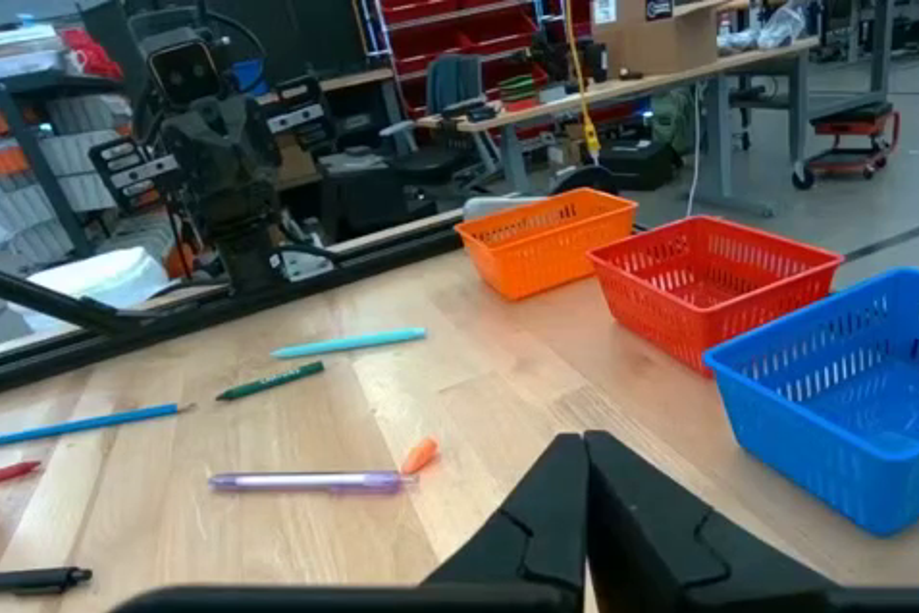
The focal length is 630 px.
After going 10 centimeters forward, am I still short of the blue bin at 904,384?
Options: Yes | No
Yes
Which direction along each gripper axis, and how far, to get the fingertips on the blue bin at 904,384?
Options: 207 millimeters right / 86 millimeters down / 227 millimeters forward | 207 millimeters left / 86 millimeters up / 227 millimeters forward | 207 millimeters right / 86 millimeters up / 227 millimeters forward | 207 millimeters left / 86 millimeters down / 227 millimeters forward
207 millimeters right / 86 millimeters down / 227 millimeters forward
